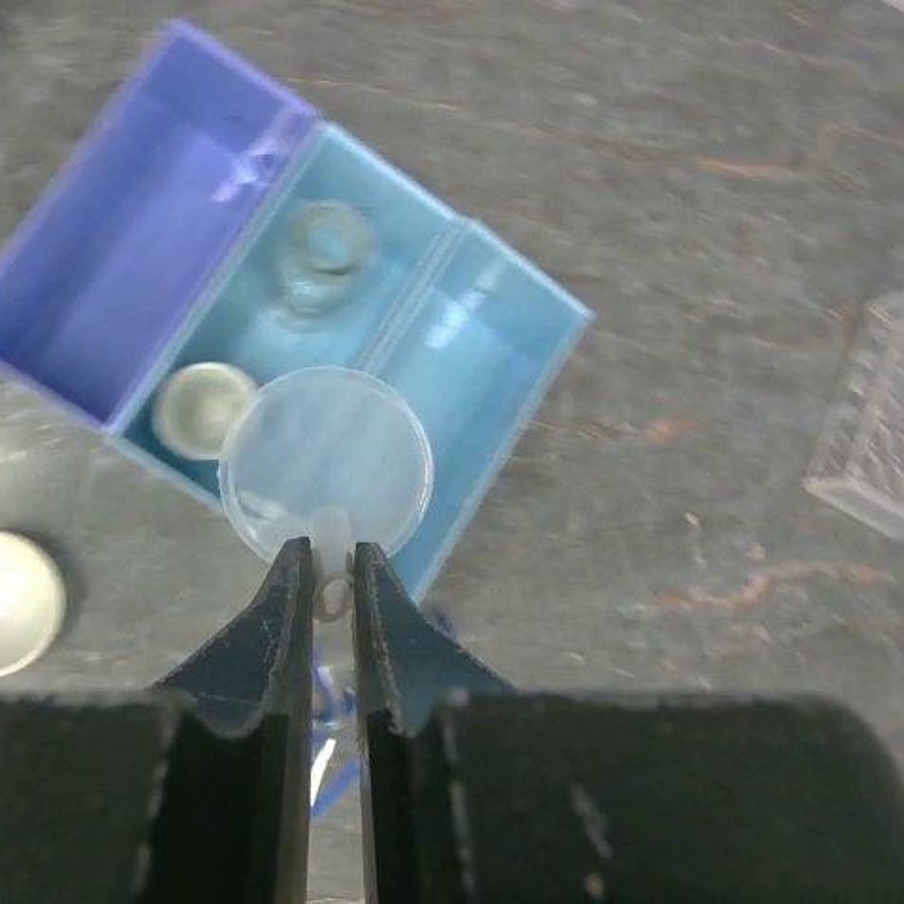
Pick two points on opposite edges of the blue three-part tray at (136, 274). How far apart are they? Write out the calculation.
Physical size ≈ 22.6 cm
Edges: (57, 177), (507, 455)
Size in pixels = sqrt((507 - 57)^2 + (455 - 177)^2) = 529 px
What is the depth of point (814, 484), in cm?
44.6
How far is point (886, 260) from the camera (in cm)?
47.5
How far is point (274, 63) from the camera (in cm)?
39.8
